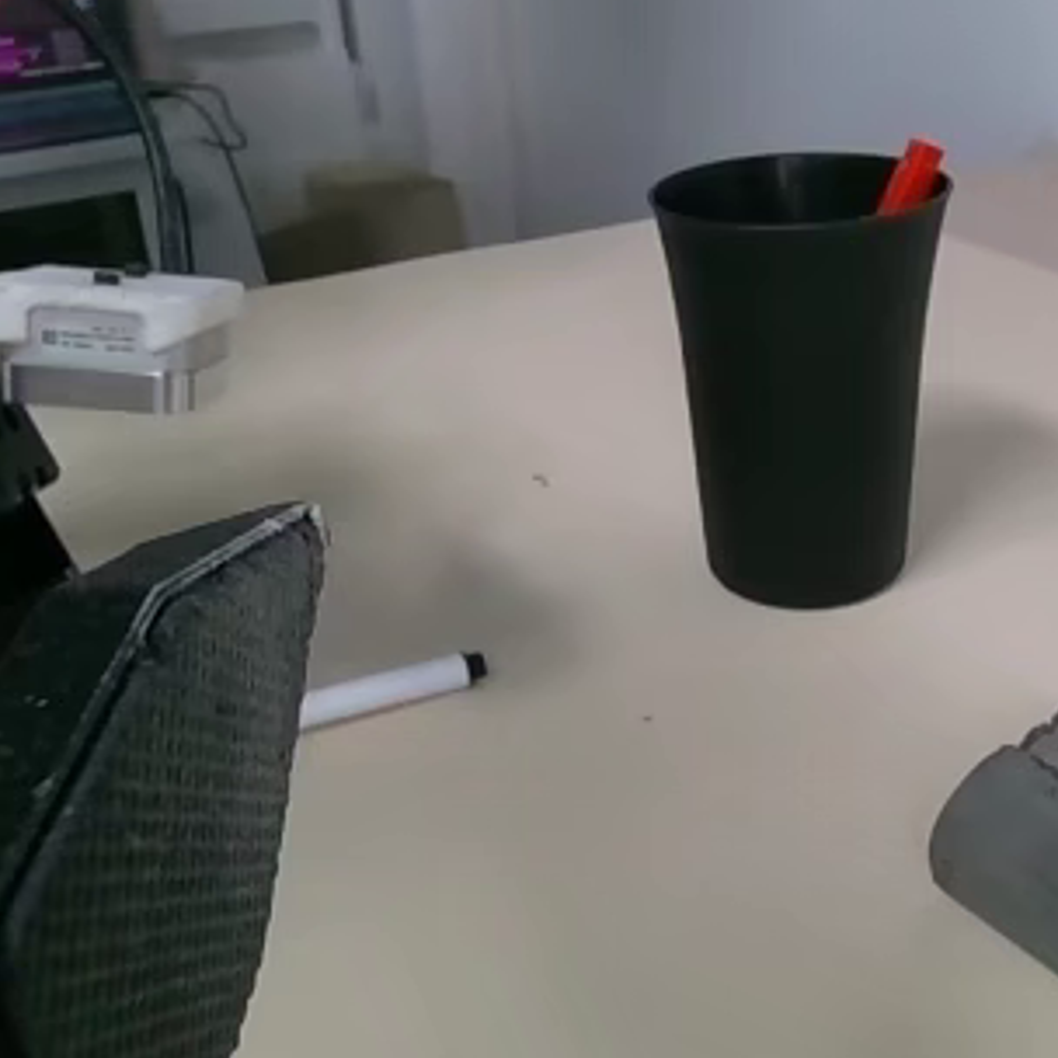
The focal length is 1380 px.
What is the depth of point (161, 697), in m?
0.071
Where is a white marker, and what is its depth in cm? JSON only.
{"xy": [353, 701], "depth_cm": 36.1}
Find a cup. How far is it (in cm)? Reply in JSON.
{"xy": [795, 440], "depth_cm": 37.0}
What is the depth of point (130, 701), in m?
0.068
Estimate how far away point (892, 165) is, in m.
0.396
